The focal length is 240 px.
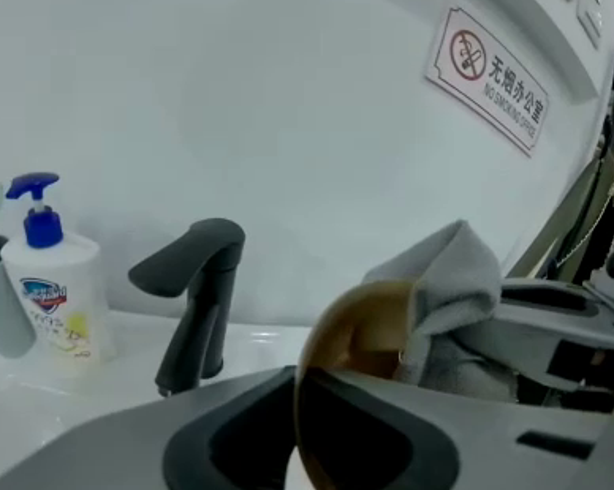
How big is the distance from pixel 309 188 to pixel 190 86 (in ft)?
0.547

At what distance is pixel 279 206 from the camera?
273mm

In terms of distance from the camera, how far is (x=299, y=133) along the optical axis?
0.243 metres

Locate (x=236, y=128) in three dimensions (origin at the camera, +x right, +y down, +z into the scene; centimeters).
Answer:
(-7.2, -12.1, 22.8)

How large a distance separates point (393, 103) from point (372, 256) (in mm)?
199

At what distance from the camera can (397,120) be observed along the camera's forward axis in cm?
25.6

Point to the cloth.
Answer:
(453, 278)

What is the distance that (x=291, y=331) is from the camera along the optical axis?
0.322 m

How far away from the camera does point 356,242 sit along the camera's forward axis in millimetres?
315

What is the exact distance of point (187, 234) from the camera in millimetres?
151

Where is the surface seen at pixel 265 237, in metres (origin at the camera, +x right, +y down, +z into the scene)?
(-0.051, -0.009, 0.286)

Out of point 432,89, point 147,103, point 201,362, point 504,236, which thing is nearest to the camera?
point 201,362

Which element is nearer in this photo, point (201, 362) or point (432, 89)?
point (201, 362)

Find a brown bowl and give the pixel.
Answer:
(347, 329)

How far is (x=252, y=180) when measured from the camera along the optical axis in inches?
10.03

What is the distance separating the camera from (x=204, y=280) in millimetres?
176

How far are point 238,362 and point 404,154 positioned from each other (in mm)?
326

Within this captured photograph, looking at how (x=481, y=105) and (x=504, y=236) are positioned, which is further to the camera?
(x=504, y=236)

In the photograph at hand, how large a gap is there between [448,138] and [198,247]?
32.0 centimetres
